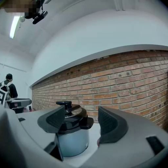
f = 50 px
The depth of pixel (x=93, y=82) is 53.7 cm.
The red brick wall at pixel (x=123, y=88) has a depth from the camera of 40.4 cm.
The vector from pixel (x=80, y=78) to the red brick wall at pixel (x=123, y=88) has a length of 48.7 cm.
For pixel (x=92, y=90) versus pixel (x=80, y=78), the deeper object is pixel (x=80, y=78).
